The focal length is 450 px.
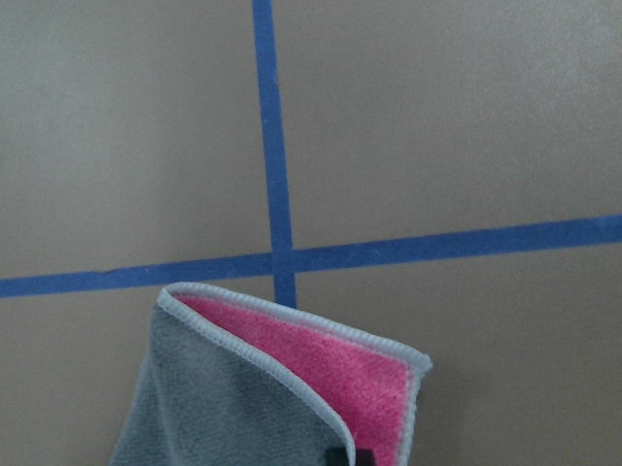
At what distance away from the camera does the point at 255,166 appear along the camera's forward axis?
212 mm

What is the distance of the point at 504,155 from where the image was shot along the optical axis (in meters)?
0.180

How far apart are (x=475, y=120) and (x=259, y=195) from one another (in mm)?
100

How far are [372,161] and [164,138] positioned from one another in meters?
0.109

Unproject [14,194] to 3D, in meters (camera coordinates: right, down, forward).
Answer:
(-0.170, -0.021, 0.256)

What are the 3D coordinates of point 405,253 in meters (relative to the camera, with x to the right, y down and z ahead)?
(0.039, 0.009, 0.187)

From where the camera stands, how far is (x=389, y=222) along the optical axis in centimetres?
19.1

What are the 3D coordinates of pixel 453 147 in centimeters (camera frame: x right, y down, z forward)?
(5.9, -3.5, 18.6)

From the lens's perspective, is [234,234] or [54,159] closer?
[234,234]

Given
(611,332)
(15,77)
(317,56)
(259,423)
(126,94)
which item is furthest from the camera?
(15,77)

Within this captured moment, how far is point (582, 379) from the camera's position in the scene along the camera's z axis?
0.163m

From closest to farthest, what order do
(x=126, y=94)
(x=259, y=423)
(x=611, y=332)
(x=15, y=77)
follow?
(x=611, y=332)
(x=259, y=423)
(x=126, y=94)
(x=15, y=77)

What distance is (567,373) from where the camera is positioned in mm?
165

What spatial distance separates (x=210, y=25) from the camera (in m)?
0.229

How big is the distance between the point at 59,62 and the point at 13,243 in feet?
0.351

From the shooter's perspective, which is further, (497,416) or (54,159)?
(54,159)

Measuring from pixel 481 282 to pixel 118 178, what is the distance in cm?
18.5

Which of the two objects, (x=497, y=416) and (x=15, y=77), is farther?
(x=15, y=77)

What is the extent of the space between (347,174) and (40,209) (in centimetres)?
17.5

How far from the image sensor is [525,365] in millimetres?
170

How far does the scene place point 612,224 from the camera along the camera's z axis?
0.545 feet

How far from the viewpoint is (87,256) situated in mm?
235

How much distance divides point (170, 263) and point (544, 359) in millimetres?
168
